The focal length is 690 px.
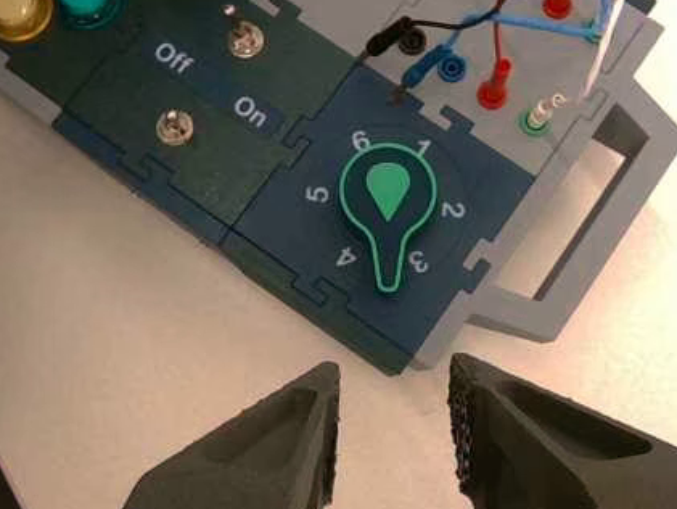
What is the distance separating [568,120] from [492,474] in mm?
239

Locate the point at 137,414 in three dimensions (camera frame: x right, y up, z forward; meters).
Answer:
(-0.112, -0.090, 0.382)

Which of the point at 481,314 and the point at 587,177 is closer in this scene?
the point at 481,314

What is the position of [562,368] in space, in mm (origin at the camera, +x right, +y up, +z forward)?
(126, -64, 382)

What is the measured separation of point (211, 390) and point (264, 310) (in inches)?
2.12

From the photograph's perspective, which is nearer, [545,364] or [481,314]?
[481,314]

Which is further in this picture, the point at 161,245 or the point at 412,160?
the point at 161,245

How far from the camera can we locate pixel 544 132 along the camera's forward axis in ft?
1.036

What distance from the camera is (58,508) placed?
374 mm

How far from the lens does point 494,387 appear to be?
11.5 centimetres

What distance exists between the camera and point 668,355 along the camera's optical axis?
1.252 ft

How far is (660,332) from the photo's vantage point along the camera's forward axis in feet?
1.259

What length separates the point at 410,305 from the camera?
11.91 inches

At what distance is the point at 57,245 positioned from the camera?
1.315 ft

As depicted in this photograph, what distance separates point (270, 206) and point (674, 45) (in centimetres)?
28.0

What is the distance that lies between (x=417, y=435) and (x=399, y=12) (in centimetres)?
22.2

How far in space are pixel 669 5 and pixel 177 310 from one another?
1.155 ft

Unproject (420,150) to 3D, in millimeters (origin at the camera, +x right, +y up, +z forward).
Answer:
(38, 48, 316)

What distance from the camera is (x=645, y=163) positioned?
1.023 ft

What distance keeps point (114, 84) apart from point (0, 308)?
159 mm

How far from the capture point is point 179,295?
39.4cm
